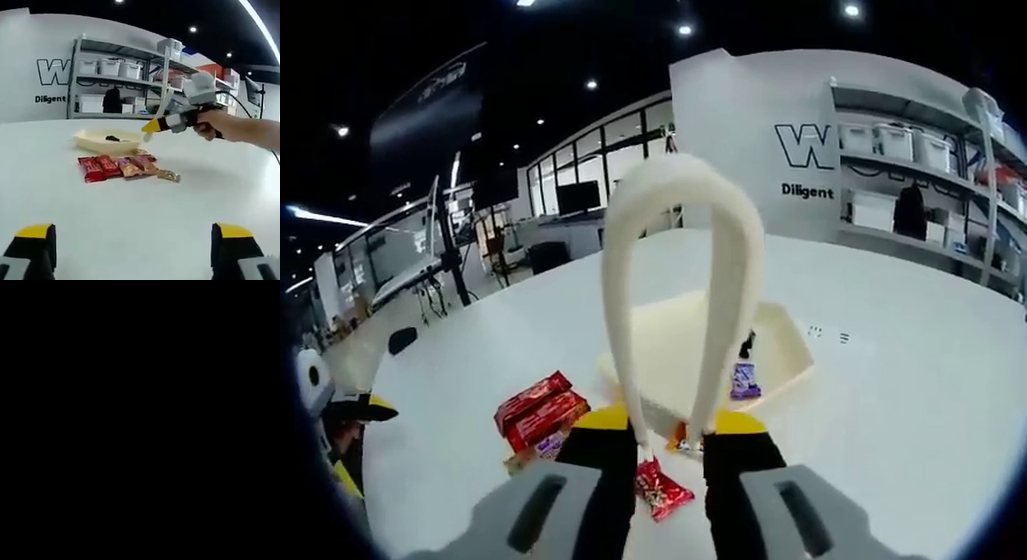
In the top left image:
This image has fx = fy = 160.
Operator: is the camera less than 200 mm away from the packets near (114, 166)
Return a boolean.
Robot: False
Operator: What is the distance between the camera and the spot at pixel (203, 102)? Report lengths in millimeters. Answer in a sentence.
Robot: In this image, the depth of the spot at pixel (203, 102) is roughly 320 mm.
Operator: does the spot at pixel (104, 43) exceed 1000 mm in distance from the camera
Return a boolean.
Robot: True
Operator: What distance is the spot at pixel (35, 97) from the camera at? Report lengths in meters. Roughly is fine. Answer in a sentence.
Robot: Measured from the camera, the spot at pixel (35, 97) is 2.59 m away.
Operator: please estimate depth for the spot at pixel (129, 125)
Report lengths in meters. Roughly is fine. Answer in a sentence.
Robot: From the viewpoint of this photo, the spot at pixel (129, 125) is 1.01 m away.
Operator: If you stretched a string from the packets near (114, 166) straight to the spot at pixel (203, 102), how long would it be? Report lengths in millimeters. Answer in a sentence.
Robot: Measured point to point, the packets near (114, 166) and the spot at pixel (203, 102) are 229 mm apart.
